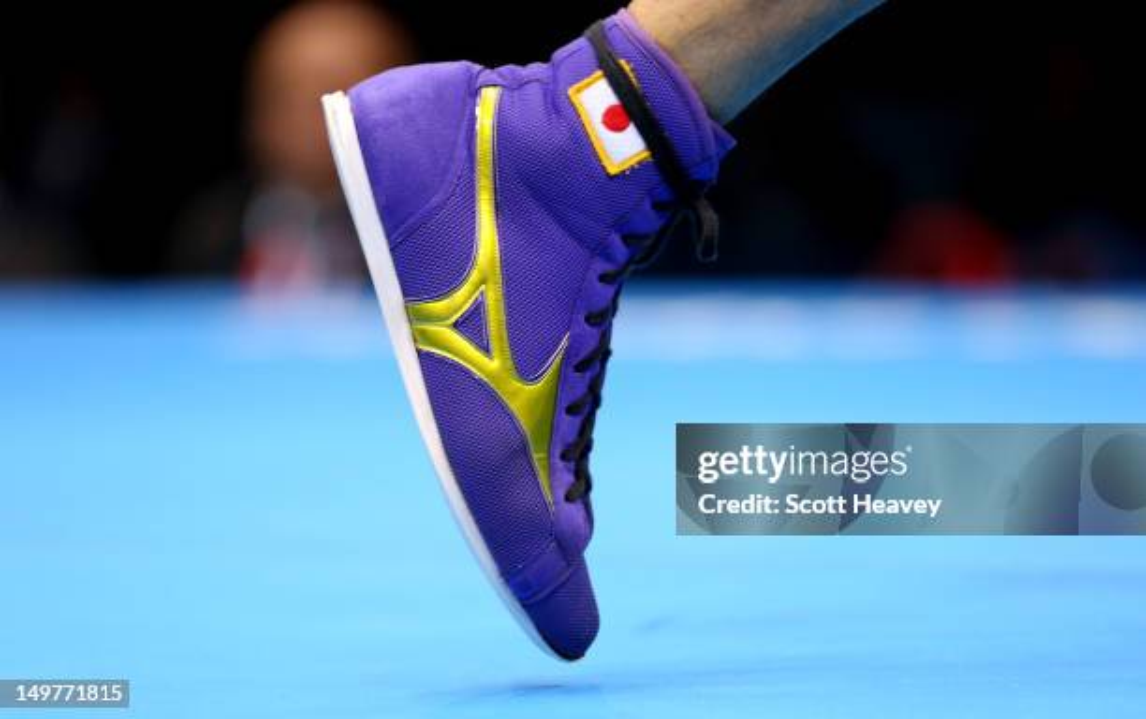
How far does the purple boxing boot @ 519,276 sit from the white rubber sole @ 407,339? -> 0.06 m
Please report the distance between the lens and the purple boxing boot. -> 1.34 m
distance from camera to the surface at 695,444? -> 1.41 m
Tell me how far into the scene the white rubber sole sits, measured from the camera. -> 1.34 m
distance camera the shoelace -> 1.35 m
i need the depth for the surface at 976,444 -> 1.43 m
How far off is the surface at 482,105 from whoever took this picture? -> 1.35 m
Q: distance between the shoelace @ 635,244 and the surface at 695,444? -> 0.12 m
